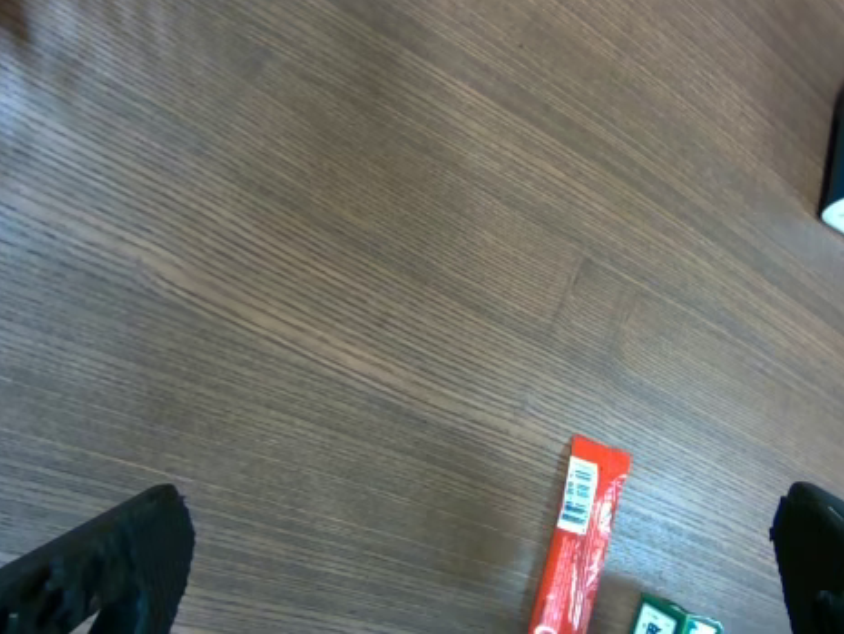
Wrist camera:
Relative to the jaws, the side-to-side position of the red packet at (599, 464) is two inches to the right.
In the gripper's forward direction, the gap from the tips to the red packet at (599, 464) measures six inches.
